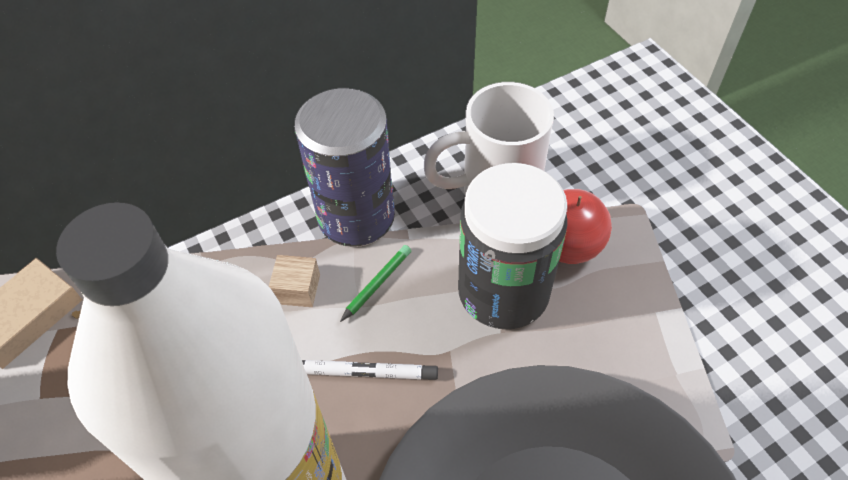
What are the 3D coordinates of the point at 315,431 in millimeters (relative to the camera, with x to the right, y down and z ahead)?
(-54, 95, 358)

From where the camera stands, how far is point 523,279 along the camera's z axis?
48.9 centimetres

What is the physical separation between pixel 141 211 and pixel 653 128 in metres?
0.542

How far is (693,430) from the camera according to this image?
483 millimetres

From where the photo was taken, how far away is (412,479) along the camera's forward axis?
1.560ft

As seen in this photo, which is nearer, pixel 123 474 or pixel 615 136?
pixel 123 474

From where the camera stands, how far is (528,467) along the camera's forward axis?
491 mm

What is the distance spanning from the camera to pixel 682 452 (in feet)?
1.577

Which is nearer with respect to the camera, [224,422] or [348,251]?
[224,422]

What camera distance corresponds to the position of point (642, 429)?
49.3 centimetres

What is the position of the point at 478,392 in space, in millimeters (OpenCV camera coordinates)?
(38, 106, 504)

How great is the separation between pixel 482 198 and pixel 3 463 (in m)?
0.380

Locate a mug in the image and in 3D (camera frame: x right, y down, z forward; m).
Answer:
[500, 122], at (0.065, -0.099, 0.611)

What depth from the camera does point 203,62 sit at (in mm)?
904

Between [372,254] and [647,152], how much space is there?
268mm

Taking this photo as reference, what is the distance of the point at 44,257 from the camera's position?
3.297ft

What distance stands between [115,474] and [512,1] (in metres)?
1.705

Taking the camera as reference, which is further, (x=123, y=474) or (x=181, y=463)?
(x=123, y=474)

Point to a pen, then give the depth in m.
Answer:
(376,282), 0.572 m
